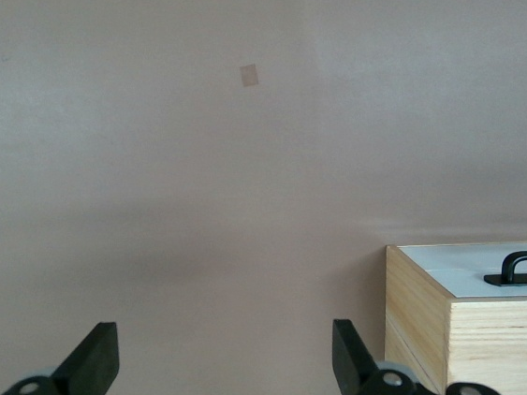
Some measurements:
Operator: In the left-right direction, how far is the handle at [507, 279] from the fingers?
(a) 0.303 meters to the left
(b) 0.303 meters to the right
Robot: b
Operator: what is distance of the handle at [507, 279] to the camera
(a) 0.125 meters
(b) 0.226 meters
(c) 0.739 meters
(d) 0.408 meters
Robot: d
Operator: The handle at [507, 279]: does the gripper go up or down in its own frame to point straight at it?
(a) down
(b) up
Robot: a
